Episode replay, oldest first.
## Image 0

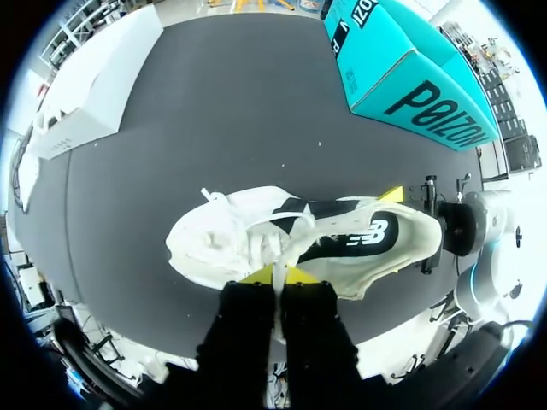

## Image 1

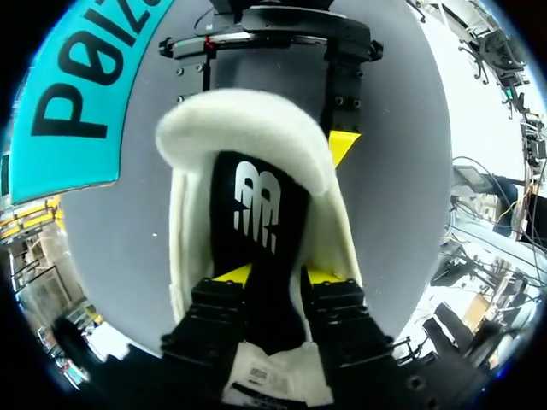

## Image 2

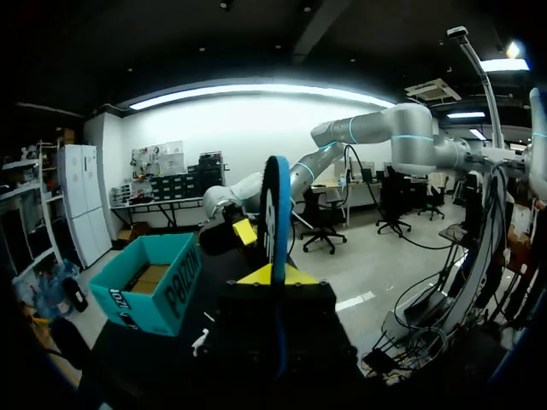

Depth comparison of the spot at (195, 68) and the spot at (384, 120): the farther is the spot at (195, 68).
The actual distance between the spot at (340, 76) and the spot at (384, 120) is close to 360.1 centimeters.
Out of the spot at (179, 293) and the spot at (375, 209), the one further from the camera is the spot at (375, 209).
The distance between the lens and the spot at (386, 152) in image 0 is 24.7 centimeters.
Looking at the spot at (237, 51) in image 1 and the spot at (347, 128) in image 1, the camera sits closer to the spot at (347, 128) in image 1.
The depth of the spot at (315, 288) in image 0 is 8.7 centimeters.
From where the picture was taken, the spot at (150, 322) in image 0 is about 19.1 centimeters away.
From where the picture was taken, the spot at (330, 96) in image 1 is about 9.3 centimeters away.
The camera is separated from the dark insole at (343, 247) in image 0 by 19.3 centimeters.
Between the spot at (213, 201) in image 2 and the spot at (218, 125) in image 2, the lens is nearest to the spot at (213, 201) in image 2.
